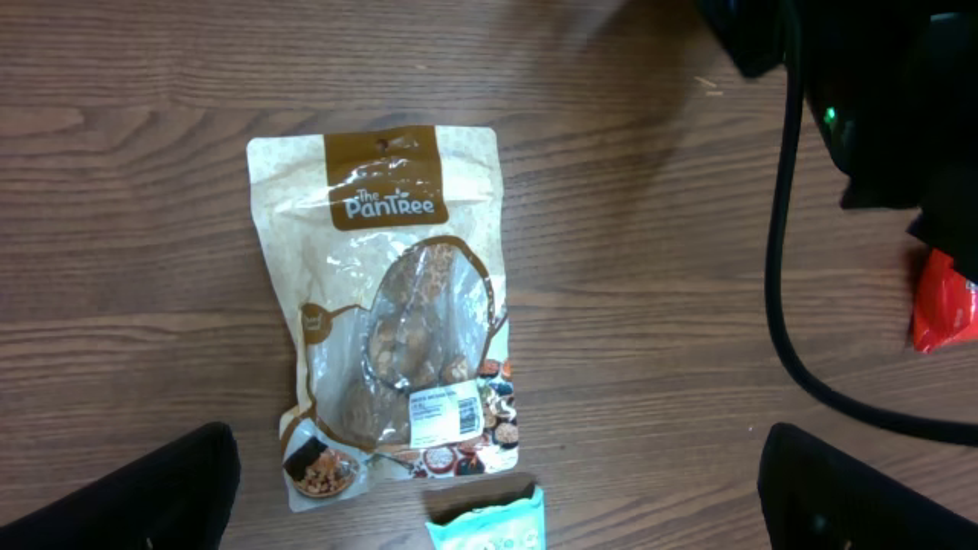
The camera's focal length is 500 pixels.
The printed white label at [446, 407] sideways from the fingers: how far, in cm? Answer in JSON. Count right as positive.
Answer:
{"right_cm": -2.8}
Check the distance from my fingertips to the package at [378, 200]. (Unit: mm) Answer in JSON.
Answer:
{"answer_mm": 226}
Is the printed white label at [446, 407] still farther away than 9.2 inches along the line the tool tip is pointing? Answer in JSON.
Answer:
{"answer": false}
